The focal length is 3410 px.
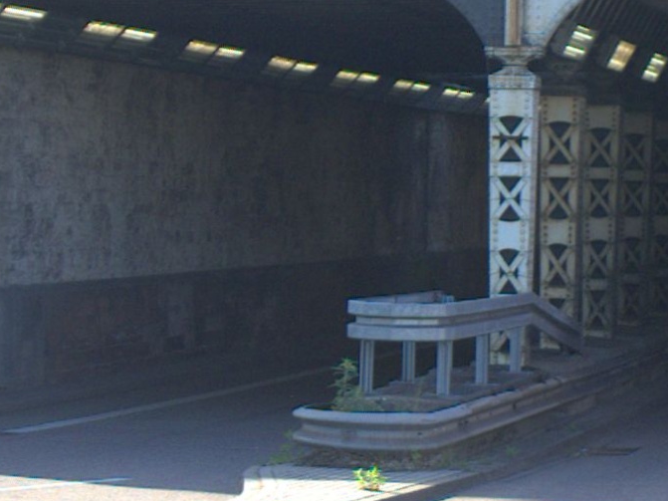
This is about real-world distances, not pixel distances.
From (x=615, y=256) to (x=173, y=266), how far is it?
631cm

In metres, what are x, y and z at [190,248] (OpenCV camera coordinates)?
(-1.88, -0.03, 44.70)

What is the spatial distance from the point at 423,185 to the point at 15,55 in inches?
943

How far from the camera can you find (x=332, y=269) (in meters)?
52.9

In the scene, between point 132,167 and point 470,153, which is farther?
point 470,153

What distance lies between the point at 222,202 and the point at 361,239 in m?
9.31

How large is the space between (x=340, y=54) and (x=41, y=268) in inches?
489

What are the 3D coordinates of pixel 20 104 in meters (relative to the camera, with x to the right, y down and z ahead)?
(-3.45, -1.60, 37.48)

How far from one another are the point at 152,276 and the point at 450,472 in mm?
16774

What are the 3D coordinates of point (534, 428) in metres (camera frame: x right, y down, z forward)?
(1.78, 1.58, 30.50)

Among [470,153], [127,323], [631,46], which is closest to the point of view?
[631,46]

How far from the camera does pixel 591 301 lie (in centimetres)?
3755

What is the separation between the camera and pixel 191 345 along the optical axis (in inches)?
1749

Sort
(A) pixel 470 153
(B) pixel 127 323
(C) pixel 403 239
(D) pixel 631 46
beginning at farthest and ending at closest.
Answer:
(A) pixel 470 153, (C) pixel 403 239, (B) pixel 127 323, (D) pixel 631 46

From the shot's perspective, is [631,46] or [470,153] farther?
[470,153]

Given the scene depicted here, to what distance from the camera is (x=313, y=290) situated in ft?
169

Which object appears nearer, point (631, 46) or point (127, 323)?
point (631, 46)

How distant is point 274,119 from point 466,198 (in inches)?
635

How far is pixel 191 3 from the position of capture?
39.0 meters

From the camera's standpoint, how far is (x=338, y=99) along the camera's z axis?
53662 mm

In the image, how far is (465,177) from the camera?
64777 millimetres

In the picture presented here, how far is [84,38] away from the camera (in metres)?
38.7

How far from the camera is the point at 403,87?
56.5 m
